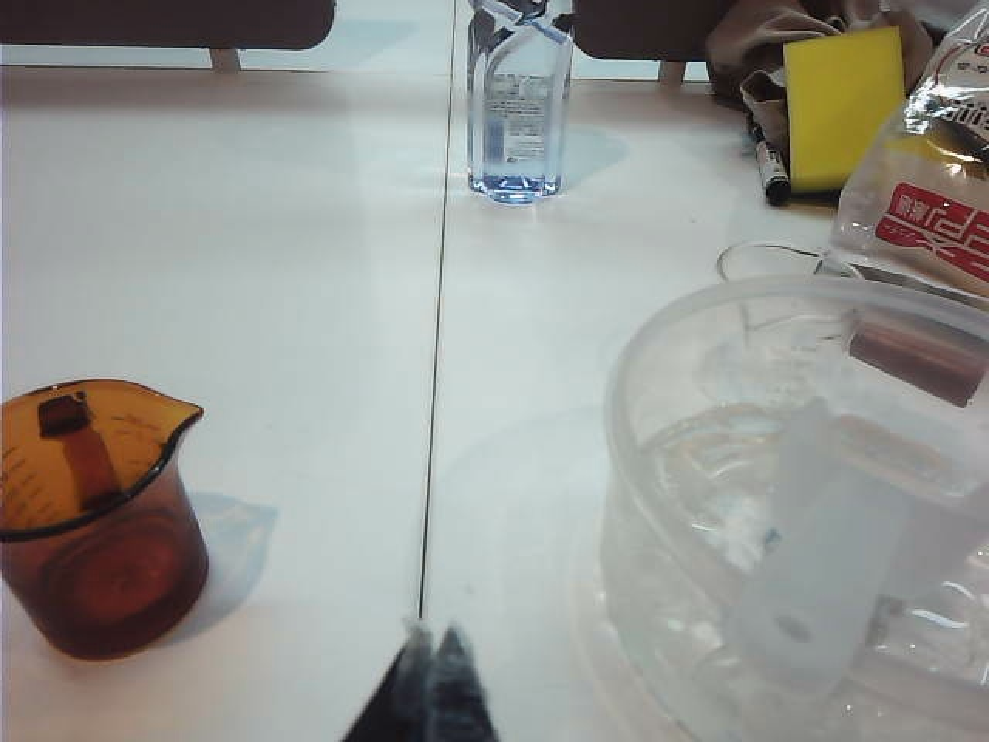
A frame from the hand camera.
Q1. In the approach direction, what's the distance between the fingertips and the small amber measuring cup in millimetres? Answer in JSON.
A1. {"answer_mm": 61}

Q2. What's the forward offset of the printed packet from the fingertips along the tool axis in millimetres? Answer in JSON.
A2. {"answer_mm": 274}

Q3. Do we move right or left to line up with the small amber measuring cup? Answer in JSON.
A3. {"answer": "left"}

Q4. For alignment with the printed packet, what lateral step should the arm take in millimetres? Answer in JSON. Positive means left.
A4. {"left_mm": -211}

